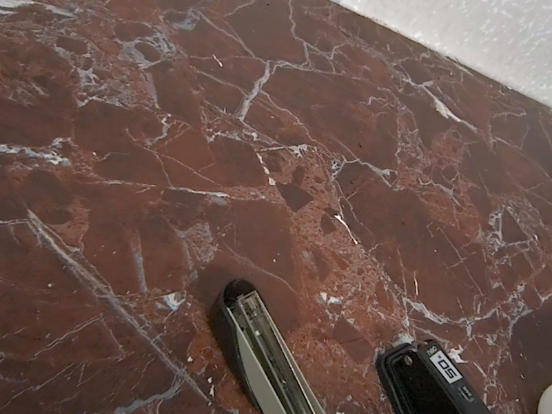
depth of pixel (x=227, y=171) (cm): 33.9
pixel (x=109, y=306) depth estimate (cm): 25.6
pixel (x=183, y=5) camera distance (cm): 40.2
